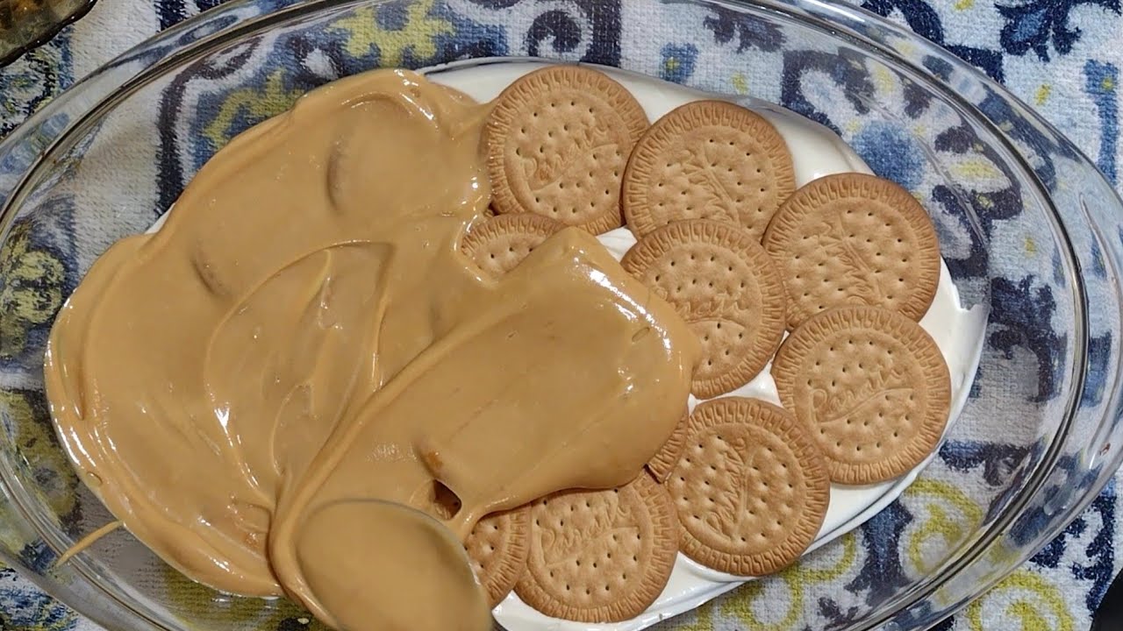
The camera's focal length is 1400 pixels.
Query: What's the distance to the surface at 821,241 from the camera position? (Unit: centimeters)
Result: 51.7 centimeters
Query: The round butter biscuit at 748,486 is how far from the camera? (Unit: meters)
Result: 0.514 meters
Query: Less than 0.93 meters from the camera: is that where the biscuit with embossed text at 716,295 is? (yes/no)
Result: yes
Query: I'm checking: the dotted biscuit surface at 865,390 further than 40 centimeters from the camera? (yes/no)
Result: yes
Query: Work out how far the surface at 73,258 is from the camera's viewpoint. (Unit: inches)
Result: 21.4 inches
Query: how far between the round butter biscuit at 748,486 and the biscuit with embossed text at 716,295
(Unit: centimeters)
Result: 7.1 centimeters
